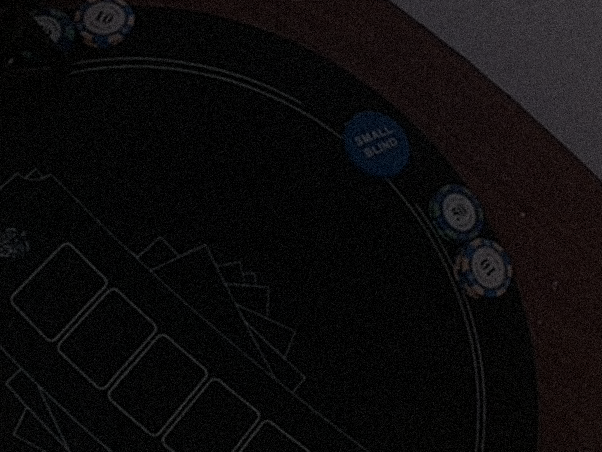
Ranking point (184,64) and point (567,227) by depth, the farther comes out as point (567,227).
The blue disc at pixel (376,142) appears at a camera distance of 13.9 in.
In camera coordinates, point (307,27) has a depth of 14.9 in.
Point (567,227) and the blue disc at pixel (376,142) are 7.0 in apart.
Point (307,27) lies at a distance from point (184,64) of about 4.0 in.
